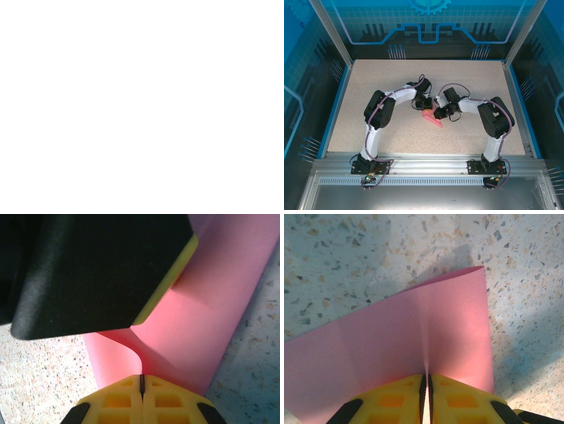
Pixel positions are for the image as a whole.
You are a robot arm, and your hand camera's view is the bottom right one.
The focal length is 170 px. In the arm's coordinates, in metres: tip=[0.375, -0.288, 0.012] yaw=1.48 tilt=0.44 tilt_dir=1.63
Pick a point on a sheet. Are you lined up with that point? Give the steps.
Sheet: pixel (393, 340)
Where the gripper would land: (426, 381)
Offset right in the image: about -0.017 m
Offset up in the image: about 0.030 m
Image right, in the arm's axes = (cos(yaw), sin(yaw)) = (cos(1.48), sin(1.48)) = (0.091, 0.996)
Image up, in the arm's axes = (-sin(yaw), cos(yaw)) = (-0.996, 0.091)
Move = offset right * image right + offset up * image up = -0.017 * (0.091, 0.996) + 0.030 * (-0.996, 0.091) = (-0.031, -0.014) m
Goal = tip + move = (0.375, -0.288) + (-0.031, -0.014) = (0.344, -0.302) m
Distance to move = sqrt((-0.031)^2 + (-0.014)^2) = 0.034 m
Lined up (within 0.02 m)? 0.034 >= 0.02, so no
